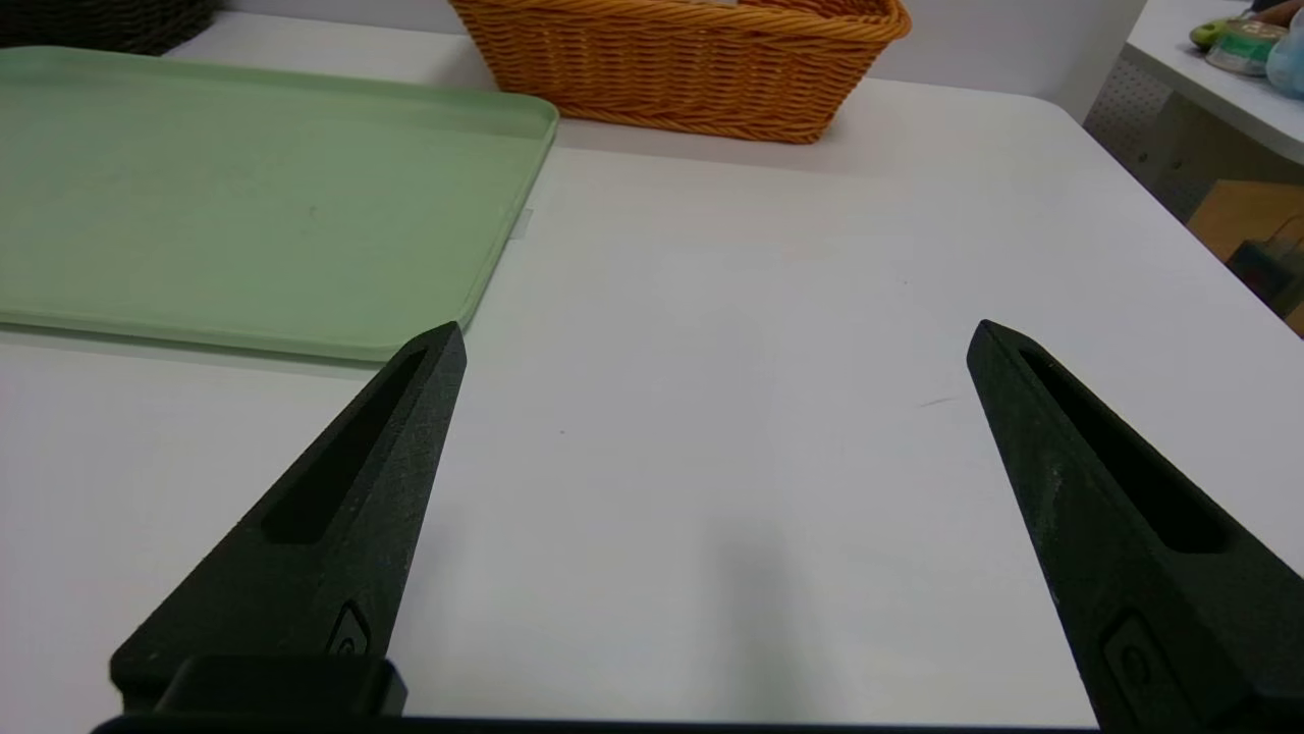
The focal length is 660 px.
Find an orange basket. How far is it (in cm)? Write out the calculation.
Position in the image: (745, 69)
Endpoints: (493, 71), (865, 71)
Size in the image = 865 - 493 = 372 px
True size ≈ 23.9 cm
Distance from the camera = focal length * true size / size in the image = 660 * 23.9 / 372 = 42.4 cm
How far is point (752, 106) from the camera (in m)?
0.429
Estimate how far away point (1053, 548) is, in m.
0.090
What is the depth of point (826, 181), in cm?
41.4
